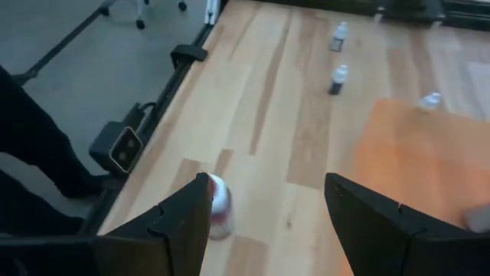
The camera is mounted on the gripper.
1. What's the straight-line gap from fingertip to the white cap located at 339,76 in centimetres? Roughly is fine.
Around 29 cm.
